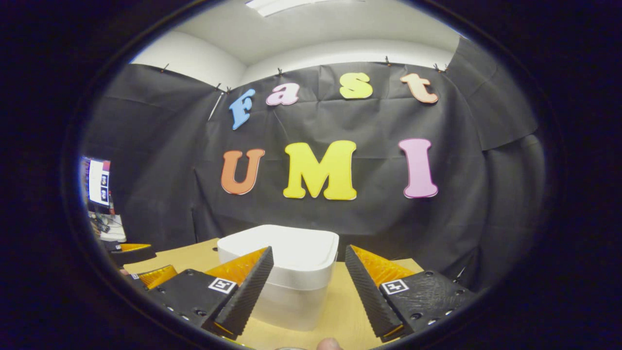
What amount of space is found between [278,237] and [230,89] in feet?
4.896

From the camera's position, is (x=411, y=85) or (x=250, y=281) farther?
(x=411, y=85)

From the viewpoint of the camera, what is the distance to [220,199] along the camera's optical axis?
841 mm

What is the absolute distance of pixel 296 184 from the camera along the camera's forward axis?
0.731 meters

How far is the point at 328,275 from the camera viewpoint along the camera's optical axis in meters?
0.187

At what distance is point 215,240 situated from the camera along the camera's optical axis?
764 millimetres

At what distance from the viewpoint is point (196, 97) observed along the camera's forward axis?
821 mm

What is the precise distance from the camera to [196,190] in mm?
887

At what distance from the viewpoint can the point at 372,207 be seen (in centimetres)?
61.3

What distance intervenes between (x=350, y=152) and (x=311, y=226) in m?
0.421

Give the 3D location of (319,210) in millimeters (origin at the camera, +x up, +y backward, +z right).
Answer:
(-152, -695, 25)

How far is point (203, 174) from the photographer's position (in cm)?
89.3

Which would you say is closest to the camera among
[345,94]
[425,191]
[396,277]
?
[396,277]

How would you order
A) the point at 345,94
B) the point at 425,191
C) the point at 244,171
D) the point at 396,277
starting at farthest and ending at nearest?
the point at 244,171
the point at 345,94
the point at 425,191
the point at 396,277

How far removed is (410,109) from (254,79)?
51.86 inches

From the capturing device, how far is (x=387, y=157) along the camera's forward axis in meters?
0.617

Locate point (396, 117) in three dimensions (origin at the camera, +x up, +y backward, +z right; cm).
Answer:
(34.8, -61.4, 40.1)

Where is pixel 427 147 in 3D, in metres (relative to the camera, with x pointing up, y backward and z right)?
(0.170, -0.536, 0.505)

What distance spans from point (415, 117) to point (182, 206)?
1.522m

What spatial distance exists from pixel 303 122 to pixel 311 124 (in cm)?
4.6

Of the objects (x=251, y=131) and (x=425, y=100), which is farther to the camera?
(x=251, y=131)

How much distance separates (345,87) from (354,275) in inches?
36.32
